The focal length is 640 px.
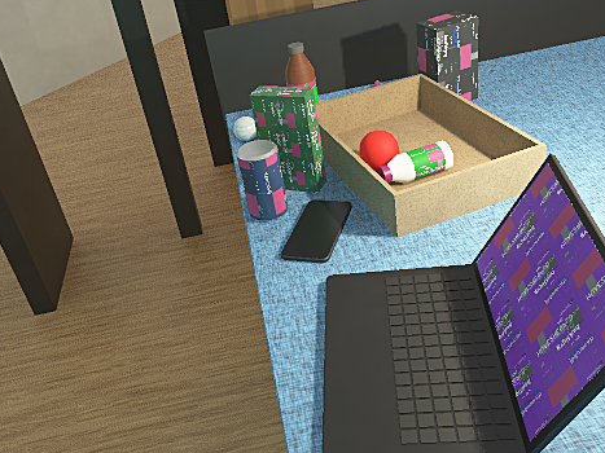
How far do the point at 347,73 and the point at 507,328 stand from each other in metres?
1.059

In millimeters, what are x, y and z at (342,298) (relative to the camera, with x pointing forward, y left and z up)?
(849, -53, -94)

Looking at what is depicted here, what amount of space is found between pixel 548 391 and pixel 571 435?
64mm

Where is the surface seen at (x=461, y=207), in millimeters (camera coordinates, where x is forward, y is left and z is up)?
(978, -243, 30)

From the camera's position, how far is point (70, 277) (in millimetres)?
2545

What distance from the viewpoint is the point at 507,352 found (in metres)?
0.716

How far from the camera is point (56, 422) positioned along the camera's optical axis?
193.3 cm

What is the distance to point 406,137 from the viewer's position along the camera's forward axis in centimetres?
121.6

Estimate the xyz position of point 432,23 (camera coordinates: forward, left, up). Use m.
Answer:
(1.225, -0.251, 0.394)

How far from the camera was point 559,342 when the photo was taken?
0.635 meters

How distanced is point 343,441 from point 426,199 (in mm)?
408

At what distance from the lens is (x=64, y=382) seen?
206.8 centimetres

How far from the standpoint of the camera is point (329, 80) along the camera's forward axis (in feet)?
5.423

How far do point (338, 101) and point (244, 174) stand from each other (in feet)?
1.070

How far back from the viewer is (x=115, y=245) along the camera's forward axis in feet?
8.839

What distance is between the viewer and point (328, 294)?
860 mm
